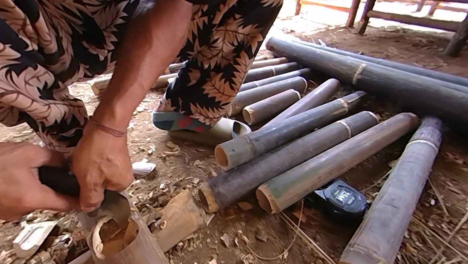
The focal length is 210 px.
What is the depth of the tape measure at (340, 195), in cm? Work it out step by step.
Opposite edges: (314, 191), (366, 207)
Actual span ≈ 11.0 cm
Span in pixels = √((366 − 314)² + (207 − 191)²) = 54 px
Distance from the camera = focal length × actual span ÷ span in pixels = 210 × 11.0 ÷ 54 = 42.8 cm
